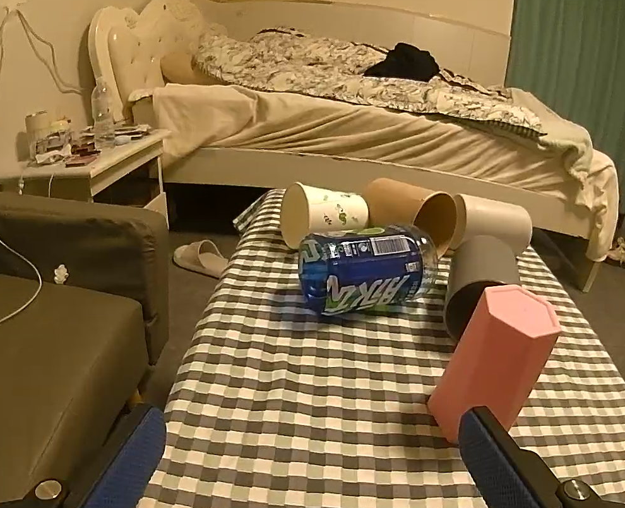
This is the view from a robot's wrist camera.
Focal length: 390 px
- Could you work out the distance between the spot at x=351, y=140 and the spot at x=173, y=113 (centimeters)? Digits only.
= 64.1
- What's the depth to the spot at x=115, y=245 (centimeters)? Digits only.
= 65.3
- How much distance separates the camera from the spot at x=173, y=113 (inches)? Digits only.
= 50.7
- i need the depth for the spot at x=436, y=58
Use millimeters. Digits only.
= 2408
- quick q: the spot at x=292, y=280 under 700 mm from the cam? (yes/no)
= Yes.
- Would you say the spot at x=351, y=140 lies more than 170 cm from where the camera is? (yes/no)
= No.
